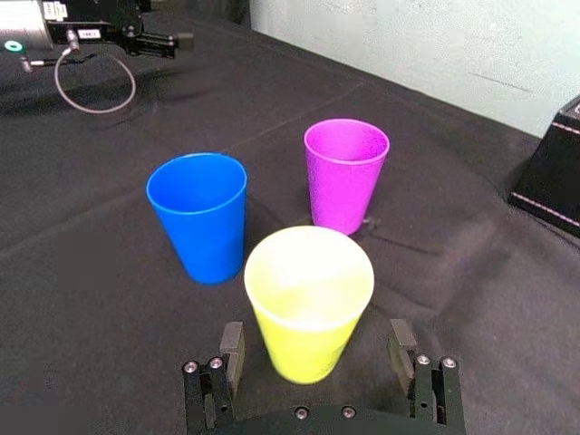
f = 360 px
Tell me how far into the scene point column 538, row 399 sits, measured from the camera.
0.213 m
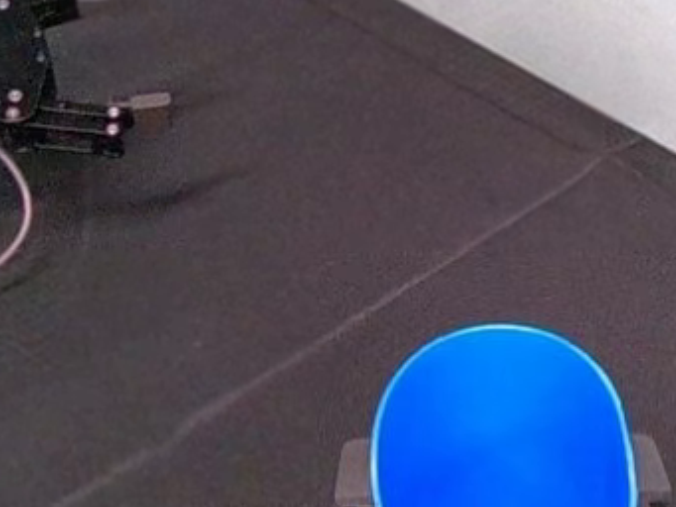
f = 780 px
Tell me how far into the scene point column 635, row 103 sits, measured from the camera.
0.829 m
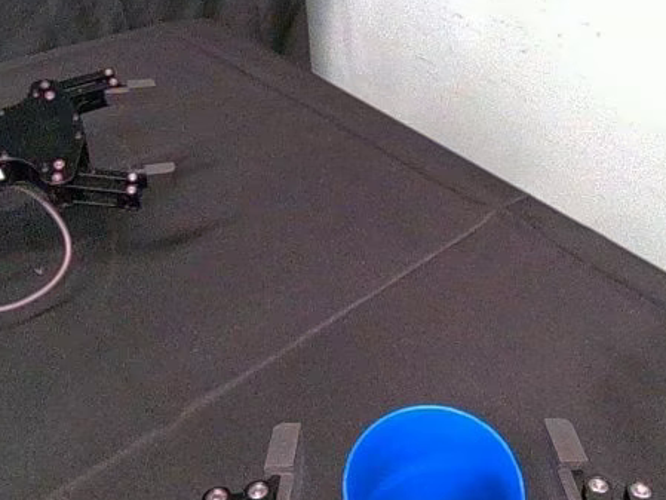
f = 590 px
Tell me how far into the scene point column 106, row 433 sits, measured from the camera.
0.343 m
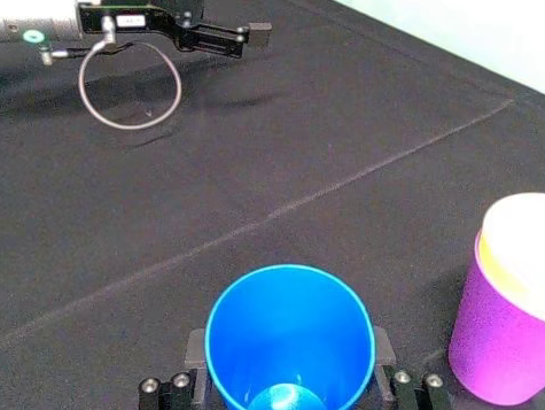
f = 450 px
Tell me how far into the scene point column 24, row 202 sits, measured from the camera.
0.337 m
